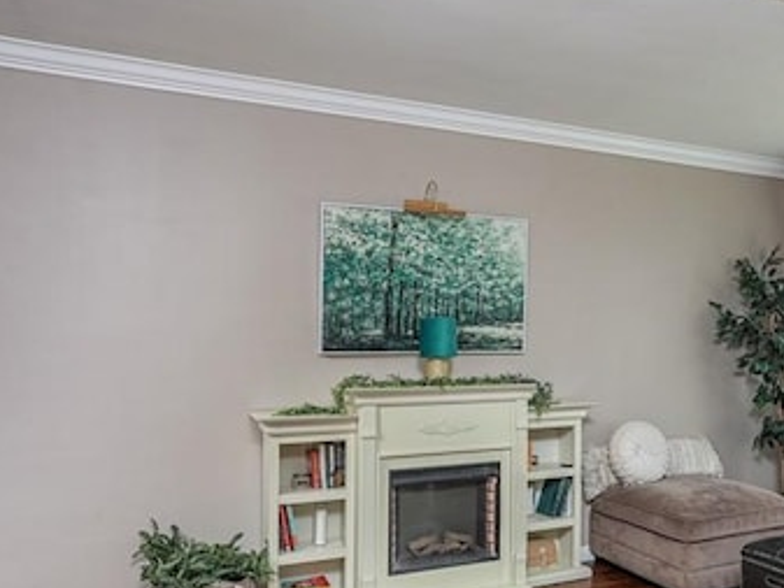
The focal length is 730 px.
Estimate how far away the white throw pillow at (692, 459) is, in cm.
458.6
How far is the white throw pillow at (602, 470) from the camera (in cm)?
435.2
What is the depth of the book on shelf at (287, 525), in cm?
348.8
